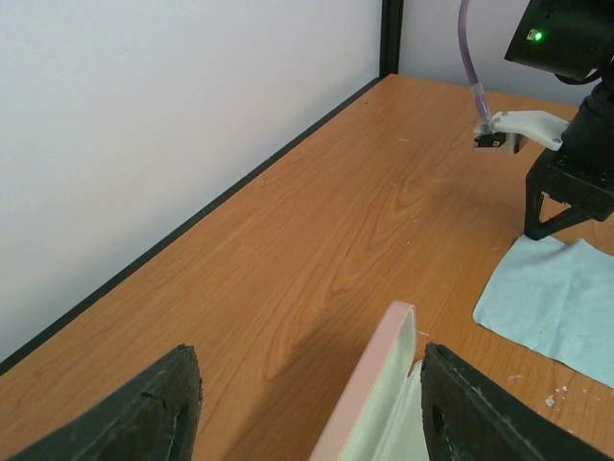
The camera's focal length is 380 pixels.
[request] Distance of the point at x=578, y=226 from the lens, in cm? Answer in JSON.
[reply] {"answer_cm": 39.2}
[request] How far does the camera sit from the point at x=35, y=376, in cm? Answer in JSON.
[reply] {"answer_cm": 32.3}
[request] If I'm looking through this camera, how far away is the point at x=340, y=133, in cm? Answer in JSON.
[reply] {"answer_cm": 57.3}
